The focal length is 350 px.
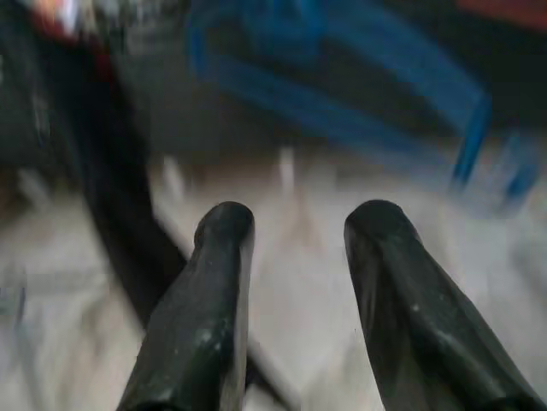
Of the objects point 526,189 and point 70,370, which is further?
point 526,189

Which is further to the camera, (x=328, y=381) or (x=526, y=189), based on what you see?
(x=526, y=189)

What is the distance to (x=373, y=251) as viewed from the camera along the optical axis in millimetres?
78

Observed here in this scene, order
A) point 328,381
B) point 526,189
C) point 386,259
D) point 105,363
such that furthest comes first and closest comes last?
point 526,189 → point 105,363 → point 328,381 → point 386,259

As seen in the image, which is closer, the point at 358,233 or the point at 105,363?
the point at 358,233

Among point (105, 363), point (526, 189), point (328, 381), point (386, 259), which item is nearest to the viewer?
point (386, 259)

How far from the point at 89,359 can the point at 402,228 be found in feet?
3.100

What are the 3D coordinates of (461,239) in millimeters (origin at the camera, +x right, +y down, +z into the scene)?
(474, 81, 873)

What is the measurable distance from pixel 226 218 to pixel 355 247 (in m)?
0.034

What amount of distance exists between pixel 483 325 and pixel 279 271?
835 millimetres

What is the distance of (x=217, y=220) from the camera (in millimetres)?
88

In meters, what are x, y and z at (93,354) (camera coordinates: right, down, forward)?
(-0.439, 0.351, 0.821)

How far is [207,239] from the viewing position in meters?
0.080

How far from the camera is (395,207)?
0.309 feet

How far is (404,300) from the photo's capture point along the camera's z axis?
6.4cm

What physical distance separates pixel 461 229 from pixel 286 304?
49.1 cm

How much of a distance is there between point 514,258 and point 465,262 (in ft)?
0.384

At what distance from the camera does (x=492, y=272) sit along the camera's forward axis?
822mm

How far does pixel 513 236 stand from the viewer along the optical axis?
86.0 cm

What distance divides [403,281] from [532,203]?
106.5 cm

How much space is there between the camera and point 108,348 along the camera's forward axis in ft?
2.707

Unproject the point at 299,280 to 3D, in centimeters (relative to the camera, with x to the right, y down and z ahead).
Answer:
(5.8, 18.2, 86.0)

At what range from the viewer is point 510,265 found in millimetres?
826
